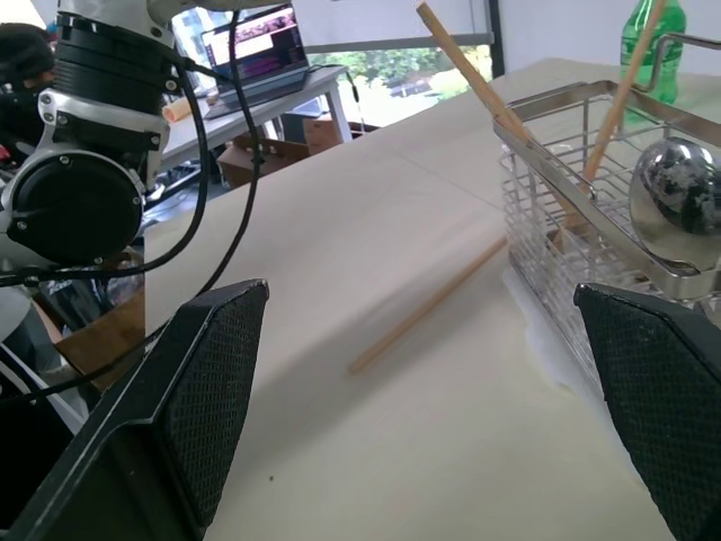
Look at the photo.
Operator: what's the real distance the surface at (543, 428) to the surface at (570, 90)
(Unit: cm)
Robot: 22.0
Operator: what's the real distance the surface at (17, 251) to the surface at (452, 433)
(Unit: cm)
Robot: 27.2
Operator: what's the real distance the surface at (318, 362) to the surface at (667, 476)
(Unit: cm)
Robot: 29.9
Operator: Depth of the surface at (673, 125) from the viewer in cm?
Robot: 23.7
